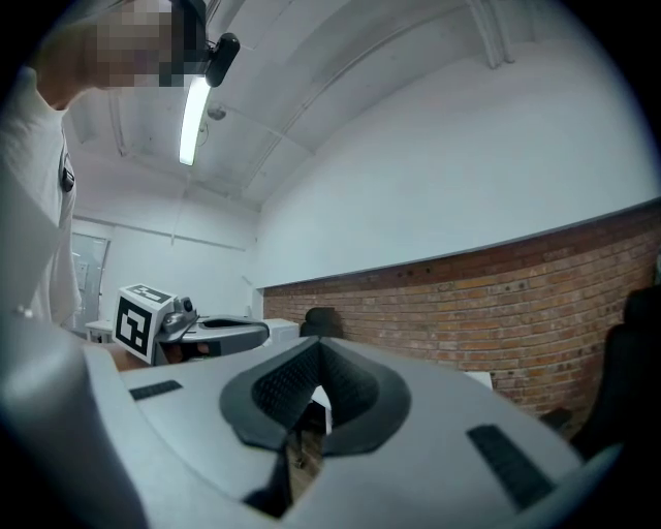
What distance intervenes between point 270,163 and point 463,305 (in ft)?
8.378

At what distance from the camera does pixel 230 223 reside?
93.36 inches

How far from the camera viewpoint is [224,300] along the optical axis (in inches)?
81.78

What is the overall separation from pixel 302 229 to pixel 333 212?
0.458 m

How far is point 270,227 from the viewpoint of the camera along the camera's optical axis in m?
2.288

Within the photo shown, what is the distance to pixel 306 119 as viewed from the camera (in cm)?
133.6

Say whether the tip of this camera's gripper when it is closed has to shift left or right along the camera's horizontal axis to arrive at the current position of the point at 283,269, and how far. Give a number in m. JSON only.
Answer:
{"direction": "left", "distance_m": 0.547}

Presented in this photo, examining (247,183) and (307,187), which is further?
(247,183)

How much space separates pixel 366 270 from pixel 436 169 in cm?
79.1

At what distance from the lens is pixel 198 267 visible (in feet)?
6.217

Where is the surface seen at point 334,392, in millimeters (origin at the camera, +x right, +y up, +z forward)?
(2, -85, 85)

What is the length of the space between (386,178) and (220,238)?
2503mm

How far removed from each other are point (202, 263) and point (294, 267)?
1551 mm

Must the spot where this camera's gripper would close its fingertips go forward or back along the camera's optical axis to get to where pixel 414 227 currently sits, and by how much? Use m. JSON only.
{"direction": "forward", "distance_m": 0.728}

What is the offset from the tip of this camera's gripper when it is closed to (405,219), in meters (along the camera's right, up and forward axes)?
(0.464, 0.315, 0.773)

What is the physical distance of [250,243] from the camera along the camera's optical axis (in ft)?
8.409

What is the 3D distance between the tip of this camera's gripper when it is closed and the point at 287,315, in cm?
192.4

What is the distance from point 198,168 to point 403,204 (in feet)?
9.288

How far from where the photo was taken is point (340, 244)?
1.226m

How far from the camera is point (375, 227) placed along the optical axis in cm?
102.2

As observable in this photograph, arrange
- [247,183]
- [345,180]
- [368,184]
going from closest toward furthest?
[368,184] → [345,180] → [247,183]

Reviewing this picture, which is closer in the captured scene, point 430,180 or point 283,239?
point 430,180

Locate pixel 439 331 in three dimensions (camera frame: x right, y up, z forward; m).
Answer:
(0.637, -0.401, 0.760)

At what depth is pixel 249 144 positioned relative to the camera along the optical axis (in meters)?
1.573

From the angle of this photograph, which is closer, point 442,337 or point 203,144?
point 442,337

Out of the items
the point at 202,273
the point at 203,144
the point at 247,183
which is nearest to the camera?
the point at 203,144

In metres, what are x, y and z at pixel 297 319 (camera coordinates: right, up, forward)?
(-0.368, -0.651, 1.696)
